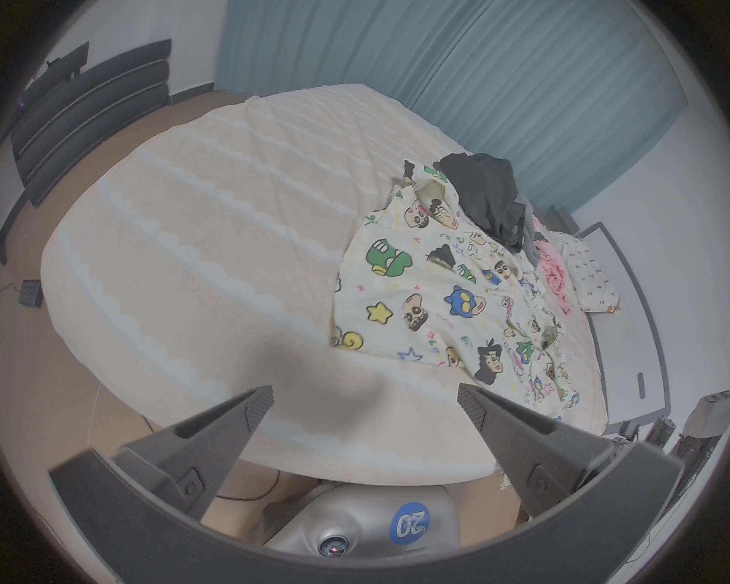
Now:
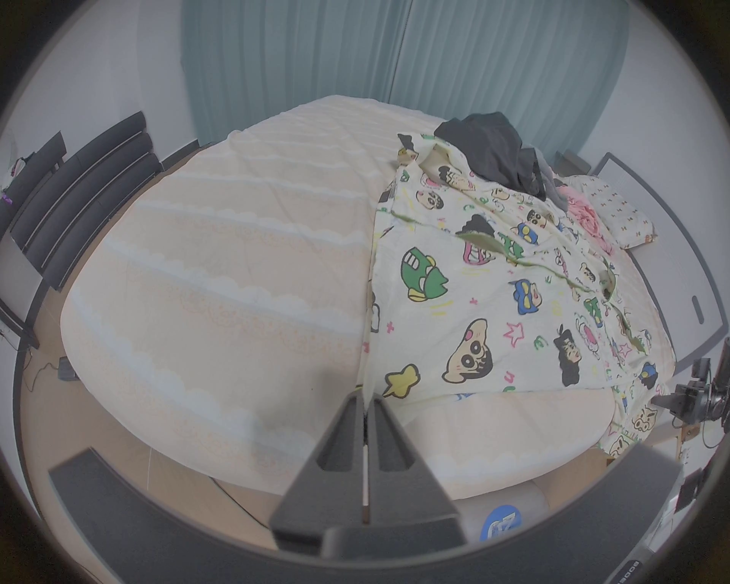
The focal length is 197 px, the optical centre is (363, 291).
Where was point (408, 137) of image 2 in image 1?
[411, 165]
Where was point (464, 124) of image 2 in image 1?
[470, 162]
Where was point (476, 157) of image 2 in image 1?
[469, 198]
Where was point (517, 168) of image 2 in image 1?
[502, 219]
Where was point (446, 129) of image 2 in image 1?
[452, 162]
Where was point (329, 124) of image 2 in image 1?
[346, 119]
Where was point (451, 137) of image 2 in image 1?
[453, 172]
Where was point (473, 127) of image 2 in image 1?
[477, 167]
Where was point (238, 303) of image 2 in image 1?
[225, 291]
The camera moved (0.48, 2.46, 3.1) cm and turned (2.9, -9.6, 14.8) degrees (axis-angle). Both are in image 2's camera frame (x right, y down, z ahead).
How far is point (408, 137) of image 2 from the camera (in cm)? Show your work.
In image 1: (411, 165)
Lens distortion: too large to triangulate
Estimated depth ≈ 24.1 cm
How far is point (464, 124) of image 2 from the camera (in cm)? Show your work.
In image 1: (470, 162)
Lens distortion: too large to triangulate
Estimated depth ≈ 35.2 cm
